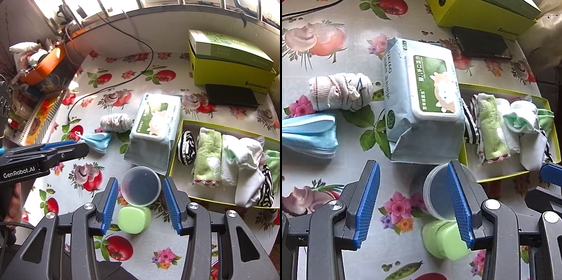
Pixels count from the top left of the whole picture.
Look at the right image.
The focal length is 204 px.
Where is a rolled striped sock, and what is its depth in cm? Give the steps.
Location: (341, 91)
Endpoints: (341, 72), (341, 109)
Apparent span = 109 - 72 = 37 px
Actual span ≈ 4.4 cm
Depth = focal length · actual span / apparent span = 204 · 4.4 / 37 = 24.3 cm
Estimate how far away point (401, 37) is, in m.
0.346
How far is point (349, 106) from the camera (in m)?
0.244
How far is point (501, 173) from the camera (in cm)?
32.2
